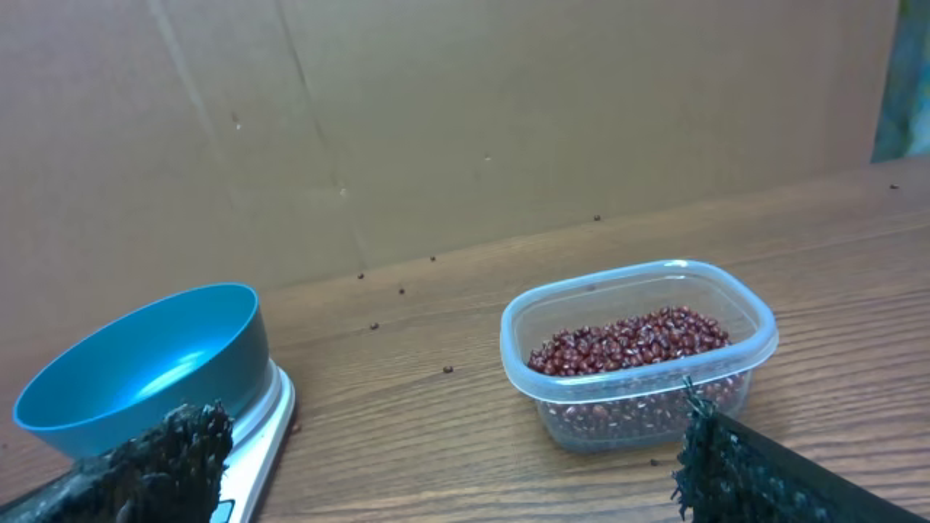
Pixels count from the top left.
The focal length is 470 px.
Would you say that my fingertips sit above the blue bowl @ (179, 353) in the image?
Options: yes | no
no
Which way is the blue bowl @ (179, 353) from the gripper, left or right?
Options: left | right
left
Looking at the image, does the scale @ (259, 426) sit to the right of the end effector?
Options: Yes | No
No
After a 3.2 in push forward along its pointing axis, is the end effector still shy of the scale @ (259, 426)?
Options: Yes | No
Yes
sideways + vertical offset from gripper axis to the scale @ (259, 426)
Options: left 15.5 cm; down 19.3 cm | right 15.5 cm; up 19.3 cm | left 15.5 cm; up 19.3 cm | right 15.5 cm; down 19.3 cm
left 15.5 cm; down 19.3 cm
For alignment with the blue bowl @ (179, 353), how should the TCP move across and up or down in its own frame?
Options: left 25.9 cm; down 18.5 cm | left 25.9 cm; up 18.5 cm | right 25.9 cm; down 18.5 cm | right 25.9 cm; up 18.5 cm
left 25.9 cm; down 18.5 cm
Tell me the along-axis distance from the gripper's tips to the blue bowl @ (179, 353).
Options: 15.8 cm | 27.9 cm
27.9 cm
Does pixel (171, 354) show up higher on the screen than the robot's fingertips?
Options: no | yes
yes
